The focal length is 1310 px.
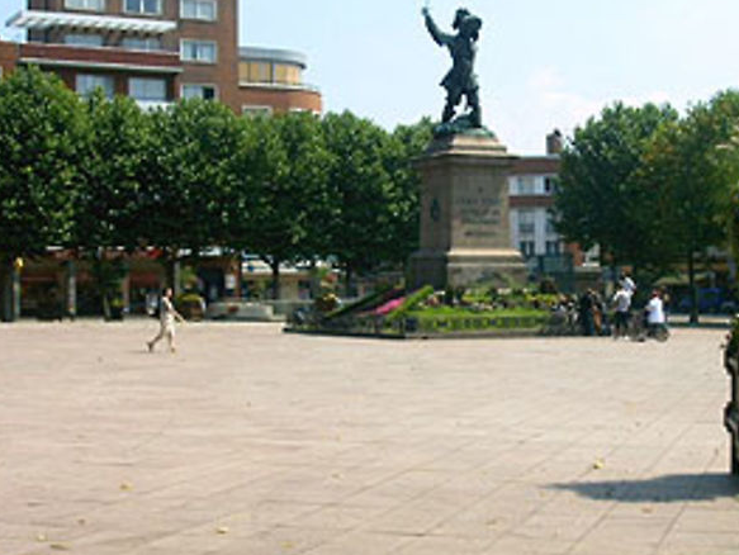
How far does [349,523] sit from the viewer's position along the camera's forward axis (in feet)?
27.7

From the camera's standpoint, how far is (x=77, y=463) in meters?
11.4

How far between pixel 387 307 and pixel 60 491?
90.6 ft

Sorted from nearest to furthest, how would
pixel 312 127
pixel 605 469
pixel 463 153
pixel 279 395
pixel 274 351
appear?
pixel 605 469, pixel 279 395, pixel 274 351, pixel 463 153, pixel 312 127

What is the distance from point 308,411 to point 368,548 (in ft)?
26.3

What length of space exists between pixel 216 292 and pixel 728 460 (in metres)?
69.2

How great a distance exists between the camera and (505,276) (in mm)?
36990

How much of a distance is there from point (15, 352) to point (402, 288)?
13028 mm

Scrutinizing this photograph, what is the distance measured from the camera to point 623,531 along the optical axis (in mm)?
8092

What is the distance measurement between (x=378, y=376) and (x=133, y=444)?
8.91 m

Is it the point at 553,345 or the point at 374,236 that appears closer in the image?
the point at 553,345

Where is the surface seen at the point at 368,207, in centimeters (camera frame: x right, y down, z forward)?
(-5, -353, 6584)

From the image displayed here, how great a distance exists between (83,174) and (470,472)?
49032mm

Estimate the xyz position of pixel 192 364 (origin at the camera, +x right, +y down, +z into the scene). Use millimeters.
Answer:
(-3399, 1666, 25541)

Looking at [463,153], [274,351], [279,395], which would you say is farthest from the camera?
[463,153]

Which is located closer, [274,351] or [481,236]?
[274,351]

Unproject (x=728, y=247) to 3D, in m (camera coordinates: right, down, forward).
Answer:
(2.90, -0.24, 10.43)

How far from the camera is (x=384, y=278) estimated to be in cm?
4740

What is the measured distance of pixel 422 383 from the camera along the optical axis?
19910 mm

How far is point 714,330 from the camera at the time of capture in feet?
145

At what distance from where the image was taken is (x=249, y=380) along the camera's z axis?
2100 centimetres

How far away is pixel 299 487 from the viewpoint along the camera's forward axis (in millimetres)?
9942

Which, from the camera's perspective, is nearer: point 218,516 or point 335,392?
point 218,516
